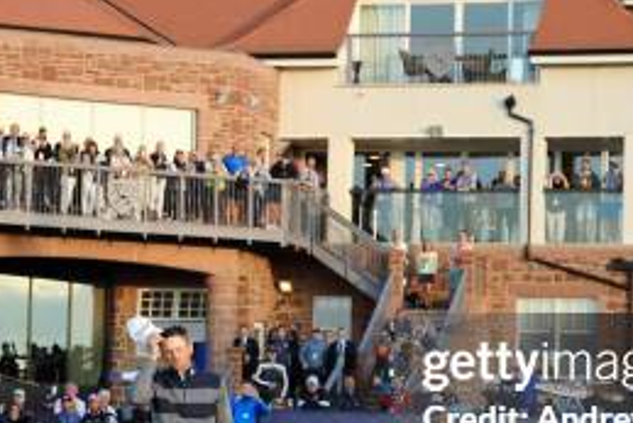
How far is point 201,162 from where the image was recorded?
50942mm

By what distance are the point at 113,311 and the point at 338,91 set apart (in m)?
5.91

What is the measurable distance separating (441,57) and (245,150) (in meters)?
4.16

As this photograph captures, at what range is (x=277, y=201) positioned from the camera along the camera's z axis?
51.3 meters

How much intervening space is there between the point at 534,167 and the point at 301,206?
15.2 ft

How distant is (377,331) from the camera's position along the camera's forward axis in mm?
47179

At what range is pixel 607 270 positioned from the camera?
51169 mm

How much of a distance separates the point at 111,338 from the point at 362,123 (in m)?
6.14

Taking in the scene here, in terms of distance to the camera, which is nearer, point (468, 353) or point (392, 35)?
point (468, 353)

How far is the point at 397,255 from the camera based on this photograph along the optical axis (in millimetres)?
49816

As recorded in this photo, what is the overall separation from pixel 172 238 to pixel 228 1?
9.00m

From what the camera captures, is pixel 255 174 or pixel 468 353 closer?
pixel 468 353

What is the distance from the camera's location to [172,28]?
5740cm

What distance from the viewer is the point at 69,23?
5328cm

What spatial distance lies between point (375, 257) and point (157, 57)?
18.7 feet

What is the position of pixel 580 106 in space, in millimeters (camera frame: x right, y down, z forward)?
(4825, -1921, 53736)

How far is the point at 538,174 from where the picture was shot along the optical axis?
174 feet

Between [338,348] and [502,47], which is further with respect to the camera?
[502,47]

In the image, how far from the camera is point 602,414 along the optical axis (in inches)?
1531

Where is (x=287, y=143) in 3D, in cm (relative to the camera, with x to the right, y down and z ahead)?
(-55, -129, 5510)

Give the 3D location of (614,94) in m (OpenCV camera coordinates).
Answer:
(5.43, -2.14, 53.59)
